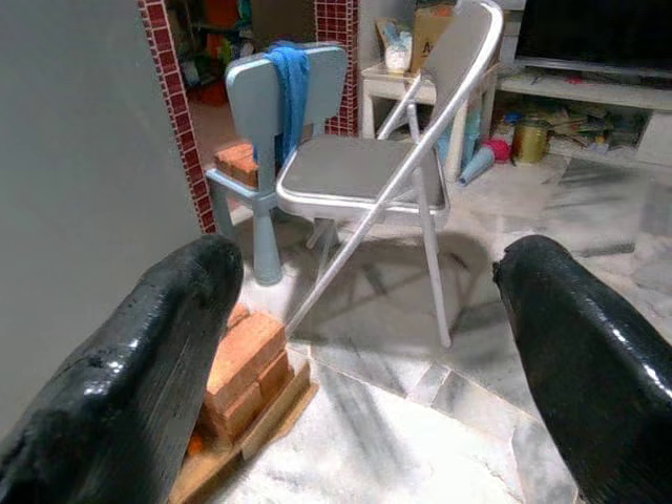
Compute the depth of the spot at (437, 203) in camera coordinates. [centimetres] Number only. 90.0
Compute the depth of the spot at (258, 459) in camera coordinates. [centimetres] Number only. 86.1
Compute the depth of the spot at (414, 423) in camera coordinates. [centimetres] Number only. 91.6
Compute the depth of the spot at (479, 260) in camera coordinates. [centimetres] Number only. 136.5
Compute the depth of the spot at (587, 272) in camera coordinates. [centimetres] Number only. 7.8
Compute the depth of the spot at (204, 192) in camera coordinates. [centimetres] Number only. 124.3
